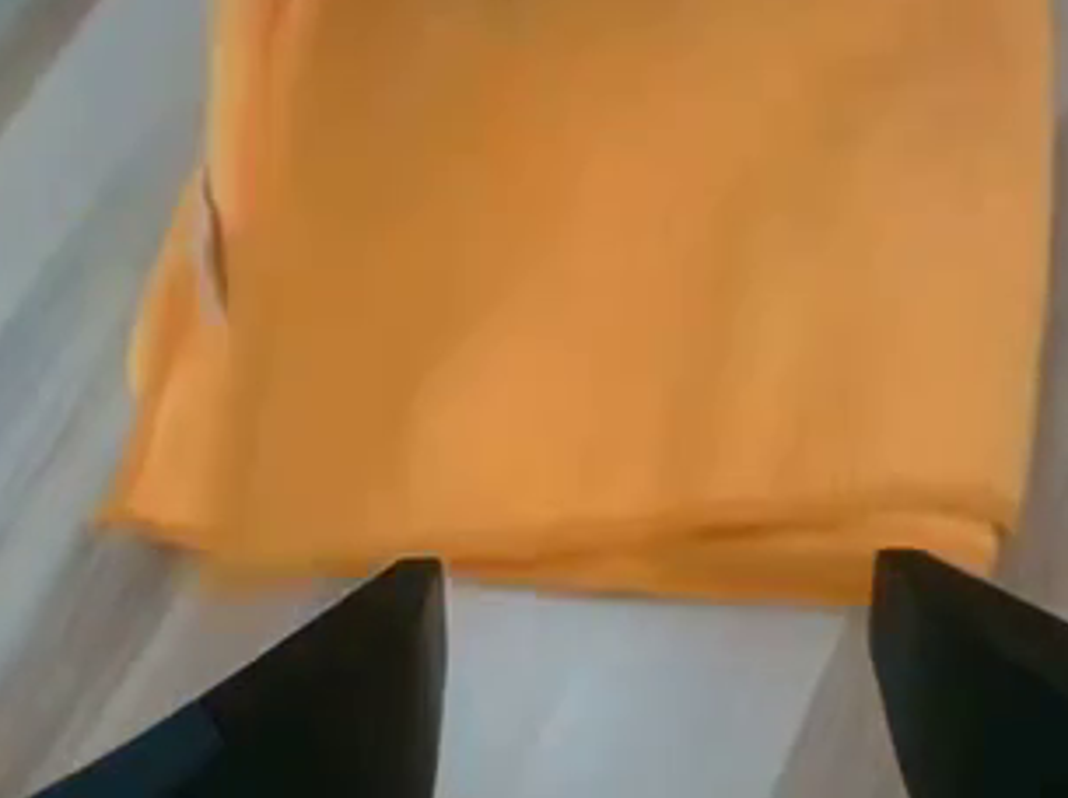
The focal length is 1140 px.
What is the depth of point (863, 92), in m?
0.24
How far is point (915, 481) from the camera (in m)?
0.20
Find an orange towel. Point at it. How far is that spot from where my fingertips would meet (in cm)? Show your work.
Where the fingertips would meet: at (650, 604), depth: about 11.0 cm
Orange towel: at (593, 337), depth: about 23.1 cm
Forward = object depth - fingertip depth = 23.1 - 11.0 = 12.1 cm
Right of the fingertips: about 0.0 cm
Down from the fingertips: about -3.3 cm
Straight-line distance = sqrt(forward^2 + right^2 + down^2) = sqrt(12.1^2 + 0.0^2 + (-3.3)^2) = 12.5 cm
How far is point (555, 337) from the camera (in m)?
0.23
